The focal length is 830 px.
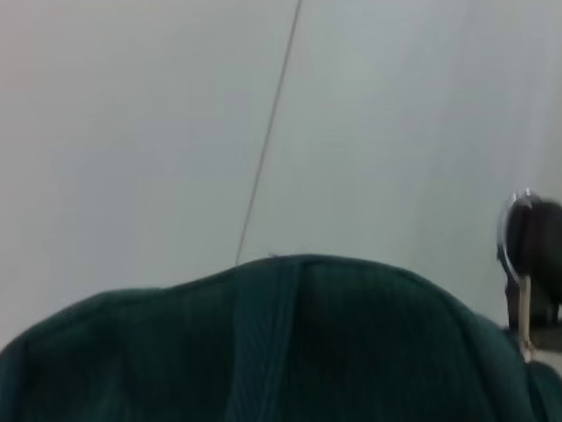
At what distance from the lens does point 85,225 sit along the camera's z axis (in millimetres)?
504

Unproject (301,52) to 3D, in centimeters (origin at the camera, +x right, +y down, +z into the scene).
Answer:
(1.6, -12.4, 65.5)

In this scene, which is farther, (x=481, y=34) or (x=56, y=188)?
(x=481, y=34)

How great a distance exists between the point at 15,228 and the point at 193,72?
0.164 metres

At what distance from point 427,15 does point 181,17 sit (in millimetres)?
359

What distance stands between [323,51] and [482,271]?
513mm

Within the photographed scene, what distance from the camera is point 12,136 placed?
17.71 inches

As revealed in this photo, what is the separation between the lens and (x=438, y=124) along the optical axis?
896mm

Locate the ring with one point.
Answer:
(515, 234)

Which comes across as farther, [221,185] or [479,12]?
[479,12]

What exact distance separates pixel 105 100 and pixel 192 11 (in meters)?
0.091

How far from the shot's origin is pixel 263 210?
0.655 metres

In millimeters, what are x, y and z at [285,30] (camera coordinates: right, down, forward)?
(3, -136, 633)

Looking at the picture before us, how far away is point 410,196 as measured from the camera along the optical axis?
87.3cm

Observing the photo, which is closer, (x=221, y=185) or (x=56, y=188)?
(x=56, y=188)

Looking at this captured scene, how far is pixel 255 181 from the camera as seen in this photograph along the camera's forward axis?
638 millimetres

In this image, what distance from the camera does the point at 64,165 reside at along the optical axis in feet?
1.583

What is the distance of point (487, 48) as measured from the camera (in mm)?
964
